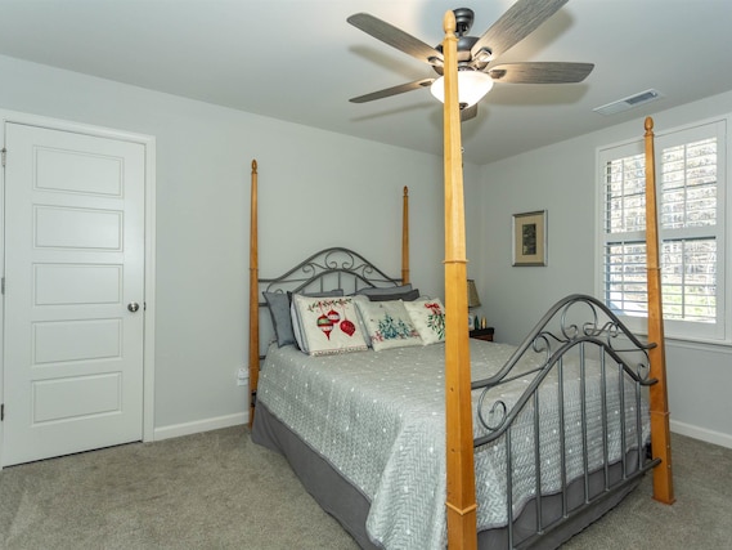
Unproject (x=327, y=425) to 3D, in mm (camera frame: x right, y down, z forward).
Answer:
(-192, 759, 2096)

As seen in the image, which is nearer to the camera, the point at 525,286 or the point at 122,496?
the point at 122,496

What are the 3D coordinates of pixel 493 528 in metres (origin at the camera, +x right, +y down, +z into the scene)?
(0.45, 0.89, 1.43)

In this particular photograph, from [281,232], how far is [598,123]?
2.74 m

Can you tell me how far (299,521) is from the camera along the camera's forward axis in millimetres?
1970

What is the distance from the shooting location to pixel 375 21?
1416mm

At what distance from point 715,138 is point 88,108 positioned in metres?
4.23

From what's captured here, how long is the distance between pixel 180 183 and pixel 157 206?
0.77 feet

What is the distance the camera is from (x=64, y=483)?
2.34m

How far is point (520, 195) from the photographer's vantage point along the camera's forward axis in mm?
4166

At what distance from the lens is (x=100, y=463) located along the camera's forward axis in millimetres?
2593

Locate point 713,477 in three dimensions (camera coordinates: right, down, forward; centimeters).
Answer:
(199, 116, 228)

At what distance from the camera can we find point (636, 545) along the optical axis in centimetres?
171

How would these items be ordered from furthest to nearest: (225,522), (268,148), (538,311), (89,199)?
1. (538,311)
2. (268,148)
3. (89,199)
4. (225,522)

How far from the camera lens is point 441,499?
133 centimetres

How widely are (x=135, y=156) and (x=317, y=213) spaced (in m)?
1.38

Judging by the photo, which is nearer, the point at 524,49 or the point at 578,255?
the point at 524,49

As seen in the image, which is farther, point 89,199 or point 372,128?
point 372,128

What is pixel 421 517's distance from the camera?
141cm

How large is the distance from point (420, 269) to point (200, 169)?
7.17 ft

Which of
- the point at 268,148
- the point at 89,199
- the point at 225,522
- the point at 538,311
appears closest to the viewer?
the point at 225,522

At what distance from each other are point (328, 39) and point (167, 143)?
4.84 feet

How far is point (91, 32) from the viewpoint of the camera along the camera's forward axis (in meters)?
2.26
